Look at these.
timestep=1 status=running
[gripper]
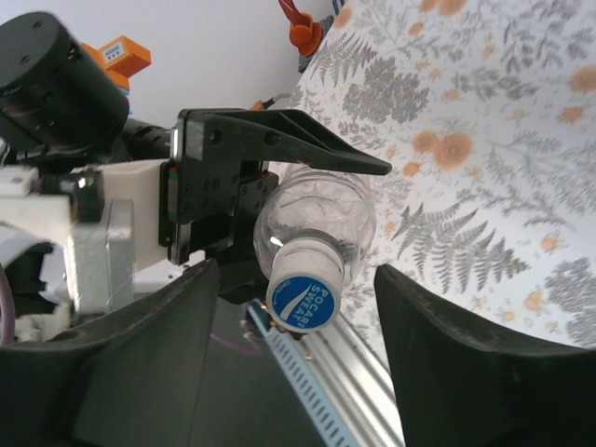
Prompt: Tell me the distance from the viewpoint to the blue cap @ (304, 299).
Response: 0.16 m, roughly.

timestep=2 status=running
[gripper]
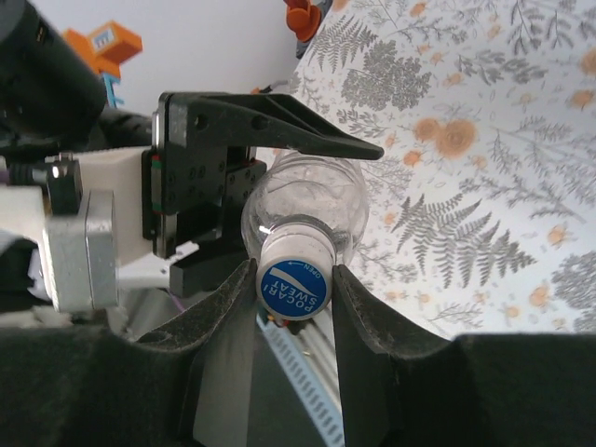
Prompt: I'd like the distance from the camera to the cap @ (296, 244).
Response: The cap @ (296, 244) sits about 0.14 m away.

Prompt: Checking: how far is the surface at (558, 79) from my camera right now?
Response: About 0.36 m.

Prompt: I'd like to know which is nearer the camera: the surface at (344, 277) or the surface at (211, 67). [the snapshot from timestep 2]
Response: Pretty sure it's the surface at (344, 277).

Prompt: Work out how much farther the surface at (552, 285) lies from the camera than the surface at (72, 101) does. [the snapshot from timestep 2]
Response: It's 0.12 m deeper.

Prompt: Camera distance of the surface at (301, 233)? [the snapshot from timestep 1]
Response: It's 0.19 m away.

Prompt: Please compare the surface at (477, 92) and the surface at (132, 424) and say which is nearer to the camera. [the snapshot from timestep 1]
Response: The nearer one is the surface at (132, 424).

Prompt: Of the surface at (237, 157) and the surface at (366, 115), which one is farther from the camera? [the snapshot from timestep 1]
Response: The more distant is the surface at (366, 115).

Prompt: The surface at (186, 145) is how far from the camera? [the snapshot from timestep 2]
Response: 0.18 m.

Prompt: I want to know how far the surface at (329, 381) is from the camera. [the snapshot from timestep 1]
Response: Maybe 0.49 m.

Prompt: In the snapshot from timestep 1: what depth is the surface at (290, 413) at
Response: Roughly 0.52 m.

